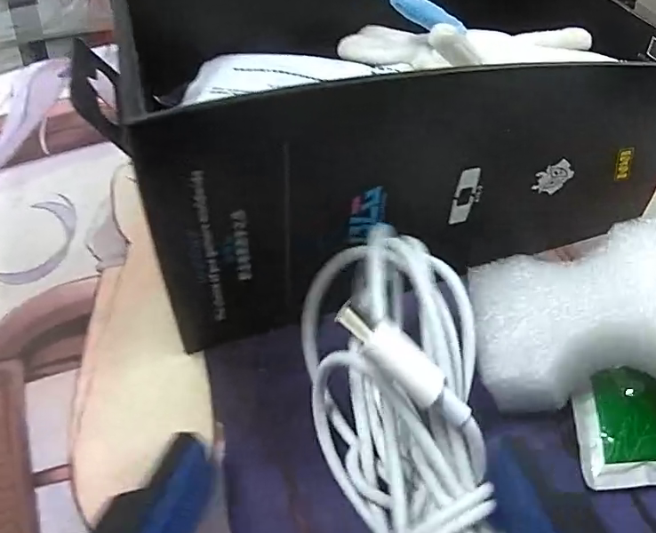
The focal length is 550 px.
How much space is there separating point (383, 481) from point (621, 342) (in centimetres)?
6.7

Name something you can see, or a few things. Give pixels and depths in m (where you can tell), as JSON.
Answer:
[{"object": "coiled cable", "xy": [428, 440]}, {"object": "foam block", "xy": [632, 298], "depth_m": 0.119}, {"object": "black box", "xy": [410, 173], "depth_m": 0.128}]

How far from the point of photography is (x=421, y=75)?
4.26 inches

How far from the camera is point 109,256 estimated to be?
170 mm

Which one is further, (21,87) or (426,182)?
(21,87)

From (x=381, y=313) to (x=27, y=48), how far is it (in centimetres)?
31.0

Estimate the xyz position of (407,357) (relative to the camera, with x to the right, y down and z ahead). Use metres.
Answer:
(0.016, 0.019, 0.110)

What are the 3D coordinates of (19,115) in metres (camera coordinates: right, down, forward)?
(-0.152, -0.076, 0.231)

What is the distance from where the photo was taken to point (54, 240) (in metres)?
0.175

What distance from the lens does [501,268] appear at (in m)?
0.145

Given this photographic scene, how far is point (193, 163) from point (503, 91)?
7.2 centimetres

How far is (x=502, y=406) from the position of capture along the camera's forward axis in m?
0.134

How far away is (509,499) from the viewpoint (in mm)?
93

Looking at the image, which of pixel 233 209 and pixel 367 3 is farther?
pixel 367 3

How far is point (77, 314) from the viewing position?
154mm

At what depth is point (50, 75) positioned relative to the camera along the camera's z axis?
0.847ft

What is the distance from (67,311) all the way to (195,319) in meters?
0.050

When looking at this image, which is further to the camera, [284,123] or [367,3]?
[367,3]
